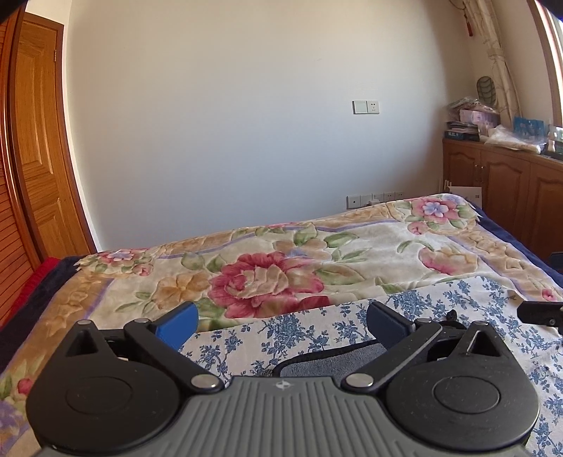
Operator: Of the two, point <290, 165> and point <284, 335>, which one is farther back?
Robot: point <290, 165>
Operator: Where along the depth axis is point <370, 55>, counting from the camera? Report lengths in centimetres. Round it.
Robot: 114 centimeters
Operator: dist point <290, 165> to point <82, 161>? Report lengths in centimetres. Round it.
Robot: 128 centimeters
Operator: If I'm looking through this camera, how far away is point <88, 250>? Report lengths in centimetres. Round it.
Robot: 130 centimeters
Operator: In this picture, how far from the camera is point <212, 171>? Report lengths in centimetres. Round it.
Robot: 134 centimeters
Operator: How much distance separates the camera from point <70, 192>? Report lengths in centimetres. Round it.
Robot: 115 centimeters
Operator: Determine whether point <82, 161> is positioned at a distance of less than 64 centimeters from the camera. (Y/N)
Robot: N
